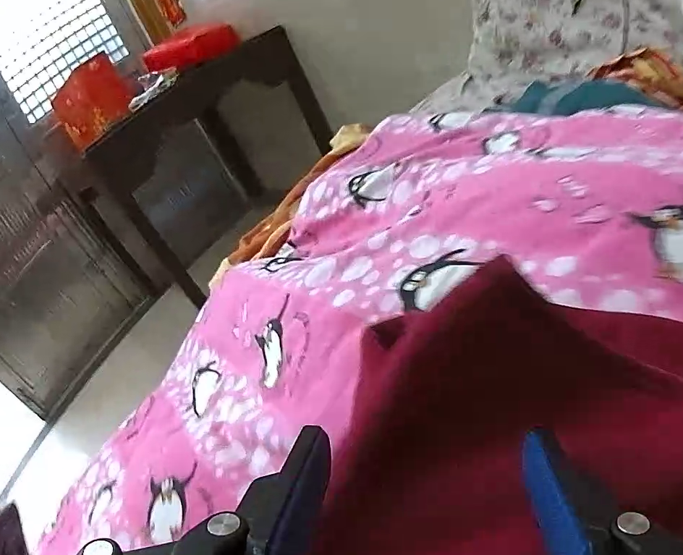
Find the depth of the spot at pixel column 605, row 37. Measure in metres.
0.508 m
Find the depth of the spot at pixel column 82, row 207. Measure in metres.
1.801 m
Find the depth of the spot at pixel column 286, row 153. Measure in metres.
2.032 m
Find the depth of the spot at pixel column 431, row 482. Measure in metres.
0.140 m
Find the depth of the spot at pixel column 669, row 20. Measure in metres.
0.426 m
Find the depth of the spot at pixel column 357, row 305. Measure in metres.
0.235 m
